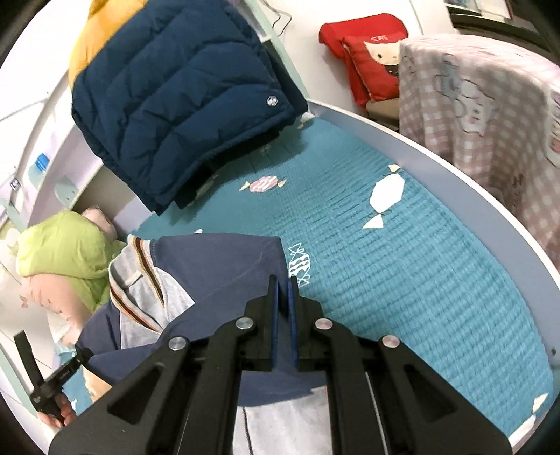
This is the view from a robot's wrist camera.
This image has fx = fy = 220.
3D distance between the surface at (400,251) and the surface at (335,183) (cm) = 23.7
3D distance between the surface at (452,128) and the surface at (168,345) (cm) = 37.9
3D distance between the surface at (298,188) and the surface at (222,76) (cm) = 35.3
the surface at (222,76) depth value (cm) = 41.3
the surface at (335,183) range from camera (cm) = 49.7
